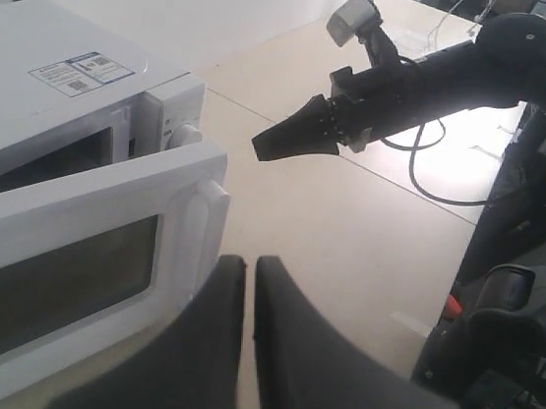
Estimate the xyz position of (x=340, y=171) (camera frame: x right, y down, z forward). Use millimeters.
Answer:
(129, -63, 919)

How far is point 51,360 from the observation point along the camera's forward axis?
508 millimetres

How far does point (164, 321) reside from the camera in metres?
0.598

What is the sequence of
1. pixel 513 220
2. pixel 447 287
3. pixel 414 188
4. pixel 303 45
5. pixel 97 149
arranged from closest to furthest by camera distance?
1. pixel 97 149
2. pixel 447 287
3. pixel 414 188
4. pixel 513 220
5. pixel 303 45

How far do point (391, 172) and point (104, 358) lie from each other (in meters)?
0.626

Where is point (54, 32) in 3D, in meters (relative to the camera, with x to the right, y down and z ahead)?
(-0.261, -0.205, 0.566)

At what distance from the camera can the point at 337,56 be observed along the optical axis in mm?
1327

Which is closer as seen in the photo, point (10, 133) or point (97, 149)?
point (10, 133)

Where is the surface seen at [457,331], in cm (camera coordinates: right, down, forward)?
(21.9, 15.0, 59.5)

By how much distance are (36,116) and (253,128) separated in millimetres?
564

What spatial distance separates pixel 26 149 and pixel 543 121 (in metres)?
0.966

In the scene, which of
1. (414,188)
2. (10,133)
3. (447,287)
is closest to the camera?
(10,133)

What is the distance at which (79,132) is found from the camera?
46.5cm

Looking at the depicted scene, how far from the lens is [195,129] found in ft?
1.845

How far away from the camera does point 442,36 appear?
1.615 meters

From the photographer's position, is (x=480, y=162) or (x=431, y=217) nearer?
(x=431, y=217)

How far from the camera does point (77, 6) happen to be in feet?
2.359

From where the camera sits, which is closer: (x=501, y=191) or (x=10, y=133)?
(x=10, y=133)

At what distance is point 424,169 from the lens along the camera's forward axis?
988 mm

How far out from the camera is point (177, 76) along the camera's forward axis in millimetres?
545

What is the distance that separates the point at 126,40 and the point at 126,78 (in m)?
0.096

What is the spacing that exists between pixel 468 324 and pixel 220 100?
26.75 inches

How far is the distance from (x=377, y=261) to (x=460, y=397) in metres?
0.224
